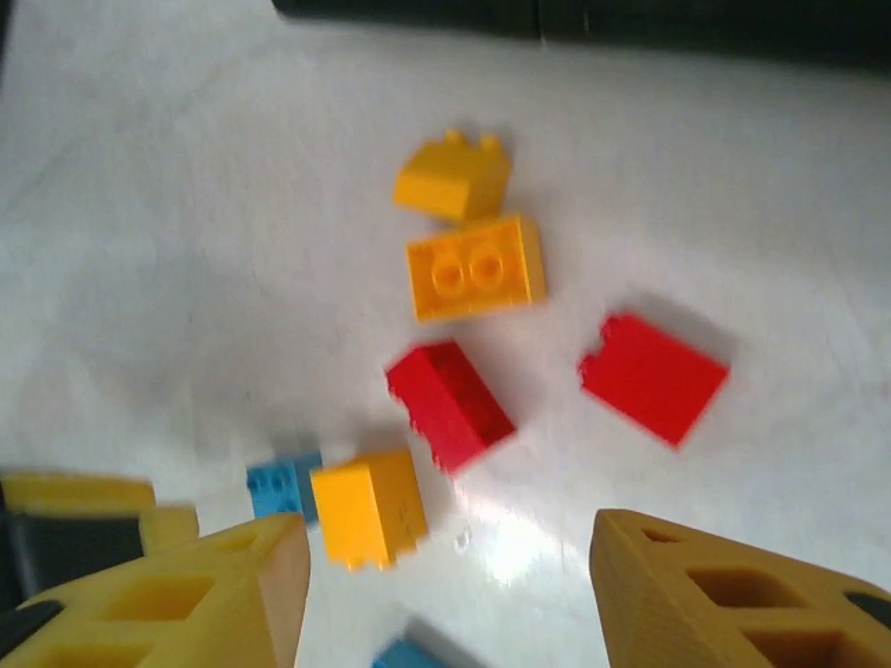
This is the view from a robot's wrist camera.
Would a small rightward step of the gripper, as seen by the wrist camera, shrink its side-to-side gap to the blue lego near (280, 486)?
No
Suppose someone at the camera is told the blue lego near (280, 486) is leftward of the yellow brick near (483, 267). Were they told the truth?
Yes
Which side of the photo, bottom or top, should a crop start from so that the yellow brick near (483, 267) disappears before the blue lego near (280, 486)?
Top
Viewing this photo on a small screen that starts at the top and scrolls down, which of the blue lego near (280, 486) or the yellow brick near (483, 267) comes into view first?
The yellow brick
